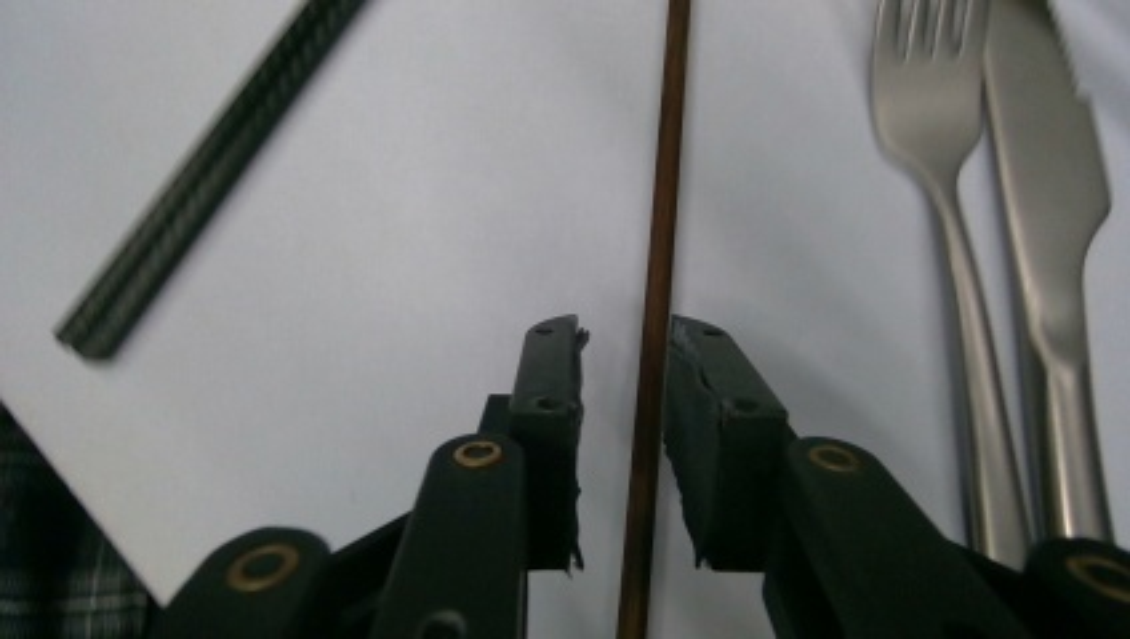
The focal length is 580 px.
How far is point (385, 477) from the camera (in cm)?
13.3
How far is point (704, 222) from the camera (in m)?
0.130
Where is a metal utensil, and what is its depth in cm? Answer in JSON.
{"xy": [1048, 158], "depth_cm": 12.2}
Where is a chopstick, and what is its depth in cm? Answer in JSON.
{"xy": [99, 323], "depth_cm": 13.9}
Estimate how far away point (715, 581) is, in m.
0.124
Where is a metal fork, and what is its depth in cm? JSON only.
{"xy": [928, 30], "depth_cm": 12.8}
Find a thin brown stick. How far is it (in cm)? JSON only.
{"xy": [664, 201], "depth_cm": 13.1}
